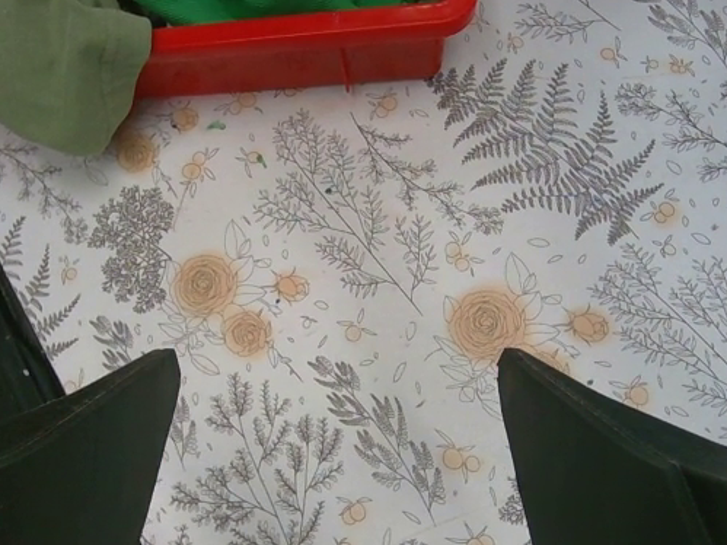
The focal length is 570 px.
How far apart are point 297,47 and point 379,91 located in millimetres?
81

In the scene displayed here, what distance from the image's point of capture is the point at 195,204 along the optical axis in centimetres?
36.4

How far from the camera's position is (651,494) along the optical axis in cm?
7.5

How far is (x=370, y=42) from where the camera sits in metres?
0.305

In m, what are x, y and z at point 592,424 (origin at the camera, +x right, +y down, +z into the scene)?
(0.037, 0.025, 0.094)

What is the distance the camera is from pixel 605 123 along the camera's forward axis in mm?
354

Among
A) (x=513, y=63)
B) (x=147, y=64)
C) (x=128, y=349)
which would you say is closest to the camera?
(x=147, y=64)

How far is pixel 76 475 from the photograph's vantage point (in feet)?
0.295

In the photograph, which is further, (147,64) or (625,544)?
(147,64)

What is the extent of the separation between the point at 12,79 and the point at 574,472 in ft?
1.092

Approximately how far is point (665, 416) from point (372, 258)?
0.182 metres

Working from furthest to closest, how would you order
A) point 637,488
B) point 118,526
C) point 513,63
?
point 513,63 → point 118,526 → point 637,488

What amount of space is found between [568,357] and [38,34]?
334mm

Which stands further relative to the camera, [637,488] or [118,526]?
[118,526]

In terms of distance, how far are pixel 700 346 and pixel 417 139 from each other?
20.0 centimetres

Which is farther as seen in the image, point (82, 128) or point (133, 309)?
point (133, 309)

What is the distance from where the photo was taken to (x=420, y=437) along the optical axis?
12.50 inches

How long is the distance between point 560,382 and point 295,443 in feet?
0.766

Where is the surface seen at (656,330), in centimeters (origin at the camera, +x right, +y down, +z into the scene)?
(16.2, 3.2, 32.1)

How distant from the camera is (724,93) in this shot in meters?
0.352

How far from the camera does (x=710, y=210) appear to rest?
0.335 m

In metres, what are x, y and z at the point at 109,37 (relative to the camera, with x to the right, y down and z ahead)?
(-0.132, -0.123, 0.295)

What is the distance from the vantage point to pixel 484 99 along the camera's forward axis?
1.196ft
